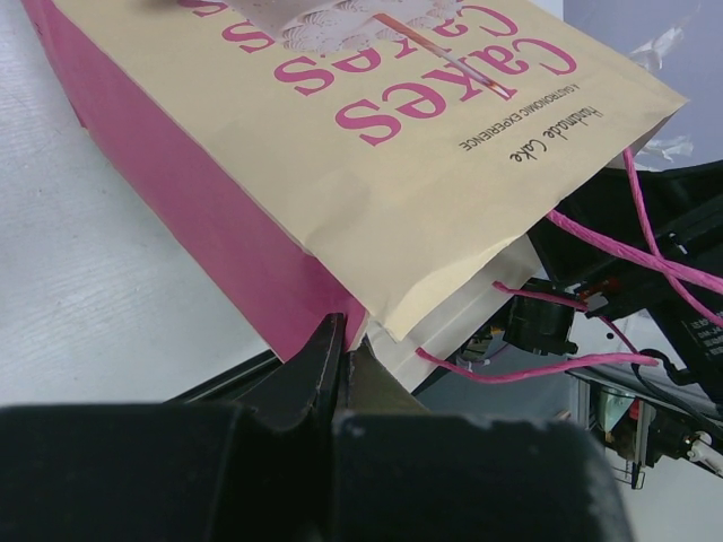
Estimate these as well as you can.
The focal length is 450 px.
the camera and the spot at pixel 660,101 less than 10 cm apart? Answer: No
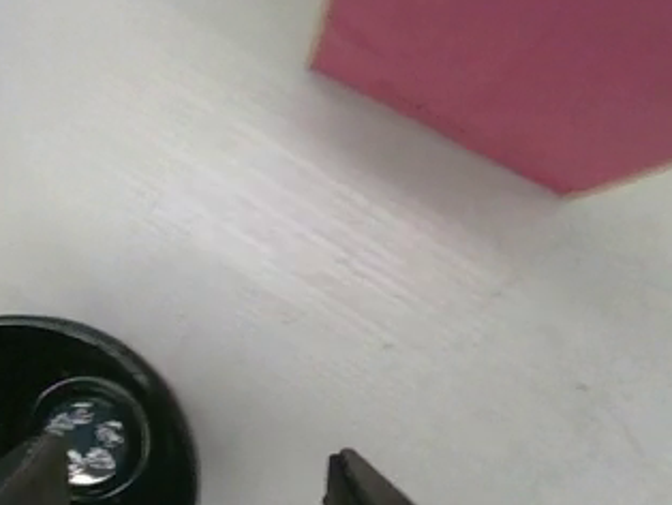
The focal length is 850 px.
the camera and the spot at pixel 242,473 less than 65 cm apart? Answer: Yes
